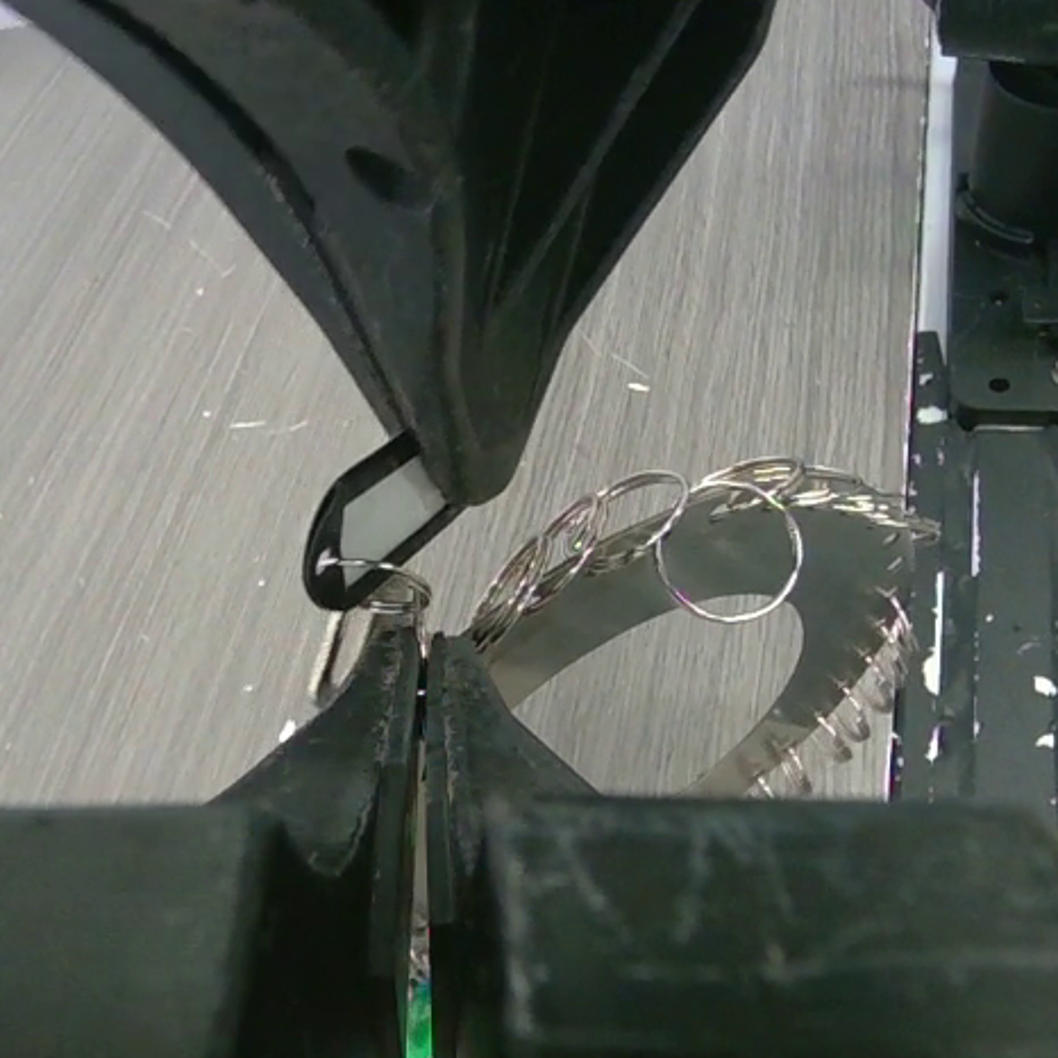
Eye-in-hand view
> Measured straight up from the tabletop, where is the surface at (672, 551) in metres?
0.158 m
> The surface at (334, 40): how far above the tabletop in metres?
0.259 m
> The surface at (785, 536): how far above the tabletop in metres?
0.150 m
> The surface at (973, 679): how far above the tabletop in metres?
0.000 m
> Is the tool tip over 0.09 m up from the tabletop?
yep
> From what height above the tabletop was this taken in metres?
0.293 m
